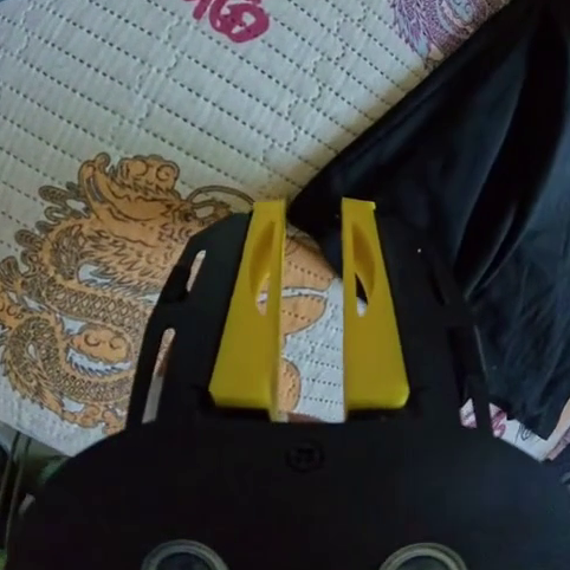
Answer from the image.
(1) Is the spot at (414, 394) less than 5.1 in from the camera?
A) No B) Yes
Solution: B) Yes
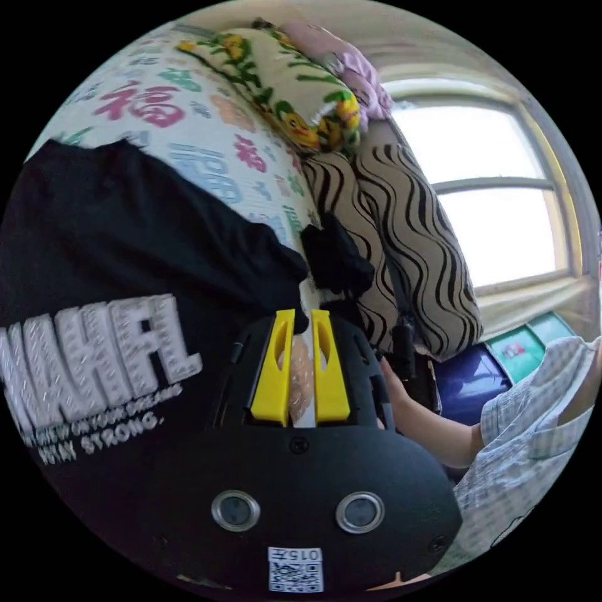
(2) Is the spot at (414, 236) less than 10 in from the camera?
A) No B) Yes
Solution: A) No
